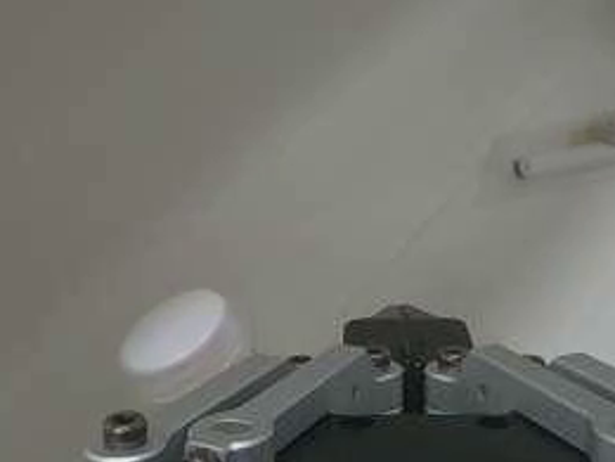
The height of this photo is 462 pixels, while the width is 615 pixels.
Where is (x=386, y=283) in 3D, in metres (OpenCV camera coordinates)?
(0.051, 0.032, 0.599)

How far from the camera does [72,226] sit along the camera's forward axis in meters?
0.47

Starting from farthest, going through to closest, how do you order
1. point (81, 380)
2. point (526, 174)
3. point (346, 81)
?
point (526, 174), point (346, 81), point (81, 380)

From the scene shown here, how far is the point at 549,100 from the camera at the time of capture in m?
0.68

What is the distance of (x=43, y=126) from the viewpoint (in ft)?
1.47

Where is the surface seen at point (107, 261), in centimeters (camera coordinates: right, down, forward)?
(-10.1, 1.5, 48.4)

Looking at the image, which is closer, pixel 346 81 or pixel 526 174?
pixel 346 81

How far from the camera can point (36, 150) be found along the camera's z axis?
44.9cm

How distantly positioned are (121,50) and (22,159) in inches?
2.88

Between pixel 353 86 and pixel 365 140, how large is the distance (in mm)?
35

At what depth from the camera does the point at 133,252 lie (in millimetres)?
491

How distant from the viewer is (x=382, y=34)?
57.7 centimetres

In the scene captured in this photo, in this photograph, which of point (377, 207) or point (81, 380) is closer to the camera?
point (81, 380)

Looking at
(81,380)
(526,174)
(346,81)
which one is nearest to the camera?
(81,380)

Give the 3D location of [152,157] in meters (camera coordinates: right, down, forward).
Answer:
(-0.080, -0.039, 0.488)

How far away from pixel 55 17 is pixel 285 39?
5.49 inches

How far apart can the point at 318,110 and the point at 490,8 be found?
0.17 metres

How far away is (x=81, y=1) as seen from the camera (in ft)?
1.47

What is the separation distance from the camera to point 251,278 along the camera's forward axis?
1.778 ft

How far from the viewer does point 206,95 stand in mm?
503

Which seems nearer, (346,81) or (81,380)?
(81,380)

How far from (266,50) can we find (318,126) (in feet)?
0.19

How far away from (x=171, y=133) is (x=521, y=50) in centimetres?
29.6
